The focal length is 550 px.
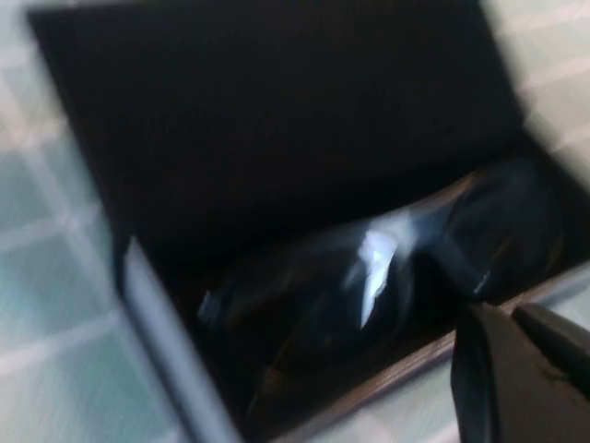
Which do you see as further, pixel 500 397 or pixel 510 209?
pixel 510 209

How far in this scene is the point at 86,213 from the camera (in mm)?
196

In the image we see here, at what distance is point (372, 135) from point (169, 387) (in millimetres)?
98

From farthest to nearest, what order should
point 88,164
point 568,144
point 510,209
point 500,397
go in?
1. point 568,144
2. point 510,209
3. point 88,164
4. point 500,397

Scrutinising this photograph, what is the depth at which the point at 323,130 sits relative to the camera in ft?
0.560

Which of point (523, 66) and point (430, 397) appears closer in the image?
point (430, 397)

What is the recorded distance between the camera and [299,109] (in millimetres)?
172

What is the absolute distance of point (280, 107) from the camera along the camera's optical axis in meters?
0.170

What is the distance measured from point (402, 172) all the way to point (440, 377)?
6.8cm

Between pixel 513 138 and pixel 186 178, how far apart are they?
0.117 meters

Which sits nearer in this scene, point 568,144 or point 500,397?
point 500,397

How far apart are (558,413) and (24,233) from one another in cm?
17.1

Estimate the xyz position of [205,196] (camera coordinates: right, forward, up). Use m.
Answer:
(-0.023, 0.149, 0.009)

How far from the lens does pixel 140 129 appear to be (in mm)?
153

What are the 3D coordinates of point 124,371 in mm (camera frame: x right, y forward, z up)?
(-50, 167, -42)

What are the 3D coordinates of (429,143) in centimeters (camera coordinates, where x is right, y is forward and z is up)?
(4.5, 18.1, 2.8)

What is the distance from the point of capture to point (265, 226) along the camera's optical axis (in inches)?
6.16

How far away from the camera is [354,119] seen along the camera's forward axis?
17.7cm

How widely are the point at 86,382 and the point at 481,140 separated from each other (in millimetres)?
147

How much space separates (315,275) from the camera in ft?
0.528

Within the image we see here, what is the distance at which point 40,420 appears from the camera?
15.6 cm

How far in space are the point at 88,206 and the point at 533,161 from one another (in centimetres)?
15.8

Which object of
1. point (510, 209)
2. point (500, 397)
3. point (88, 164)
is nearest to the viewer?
point (500, 397)
